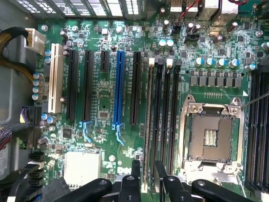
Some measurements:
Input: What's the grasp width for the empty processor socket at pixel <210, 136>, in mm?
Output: 49 mm or so.
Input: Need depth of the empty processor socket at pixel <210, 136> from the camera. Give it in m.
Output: It's roughly 0.203 m from the lens.
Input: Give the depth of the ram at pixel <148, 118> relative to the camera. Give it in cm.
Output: Close to 20.8 cm.
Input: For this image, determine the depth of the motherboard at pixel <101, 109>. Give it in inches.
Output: It's about 8.5 in away.
